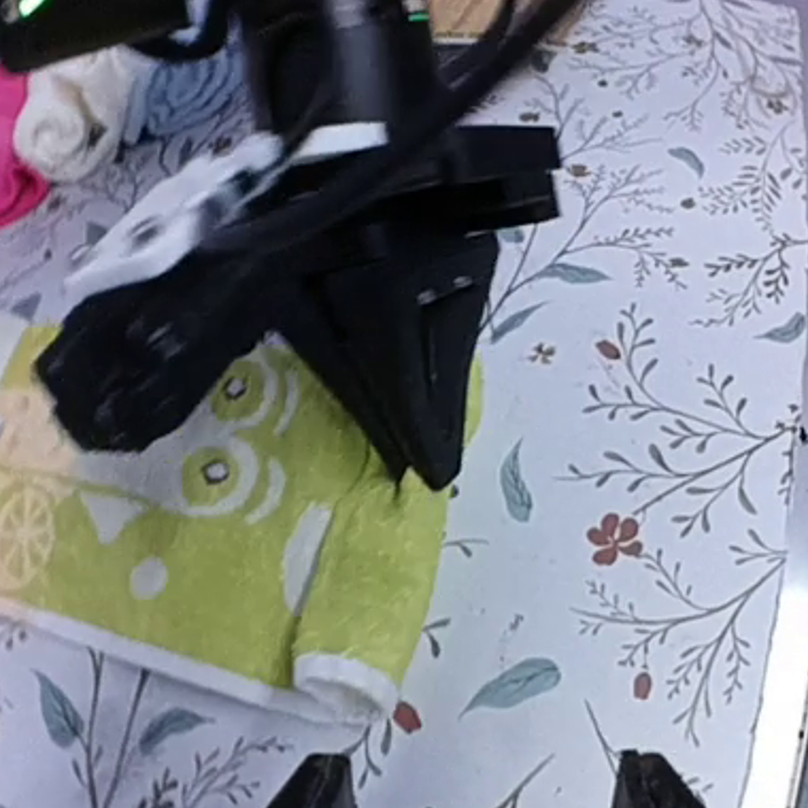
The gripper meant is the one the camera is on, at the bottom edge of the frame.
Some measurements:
fingertips to the white towel located at [71, 126]: 9.4 inches left, then 3.5 inches up, then 12.7 inches forward
